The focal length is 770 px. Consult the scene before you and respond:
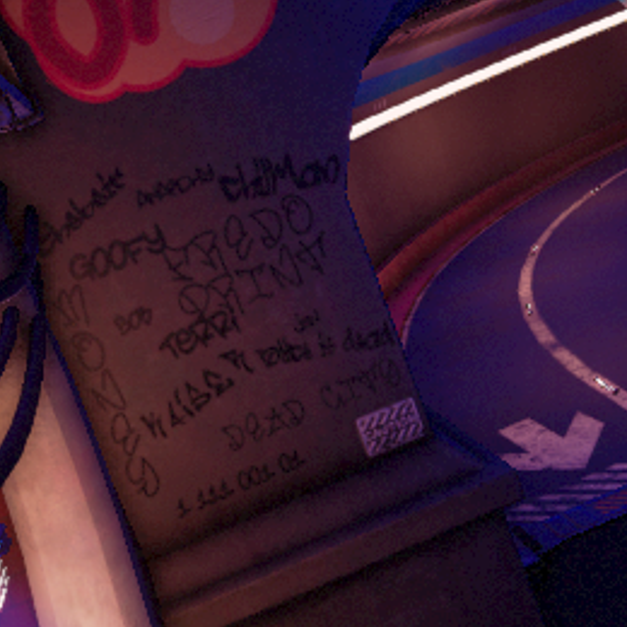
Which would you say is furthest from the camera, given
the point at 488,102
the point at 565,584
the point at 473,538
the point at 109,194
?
the point at 488,102

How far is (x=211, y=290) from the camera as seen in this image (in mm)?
10677

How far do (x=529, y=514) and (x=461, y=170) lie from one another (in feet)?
115

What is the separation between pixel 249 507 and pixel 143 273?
3731 mm

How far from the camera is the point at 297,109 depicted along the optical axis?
10567 mm

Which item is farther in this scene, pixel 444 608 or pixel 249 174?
pixel 444 608

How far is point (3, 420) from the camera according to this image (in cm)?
861

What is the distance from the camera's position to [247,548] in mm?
11111

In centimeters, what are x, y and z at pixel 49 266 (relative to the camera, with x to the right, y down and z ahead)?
(-363, -65, 1009)

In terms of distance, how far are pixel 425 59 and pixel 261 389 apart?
3858cm

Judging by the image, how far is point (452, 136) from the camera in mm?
49699

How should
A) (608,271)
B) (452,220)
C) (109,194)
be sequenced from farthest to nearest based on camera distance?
(452,220) → (608,271) → (109,194)

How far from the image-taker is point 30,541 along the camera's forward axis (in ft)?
28.0

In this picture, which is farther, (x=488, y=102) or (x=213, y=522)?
(x=488, y=102)

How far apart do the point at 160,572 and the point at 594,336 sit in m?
18.9

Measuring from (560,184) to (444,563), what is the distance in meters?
43.4

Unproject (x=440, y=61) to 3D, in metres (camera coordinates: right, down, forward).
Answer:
(7.34, -15.42, 47.70)

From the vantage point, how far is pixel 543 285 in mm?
32815

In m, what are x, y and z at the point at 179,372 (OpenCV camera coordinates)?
(-1.94, 0.81, 10.75)

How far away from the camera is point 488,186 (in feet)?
169

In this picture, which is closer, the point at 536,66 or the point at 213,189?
the point at 213,189

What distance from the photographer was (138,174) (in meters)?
10.2

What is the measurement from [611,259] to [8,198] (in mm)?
28110
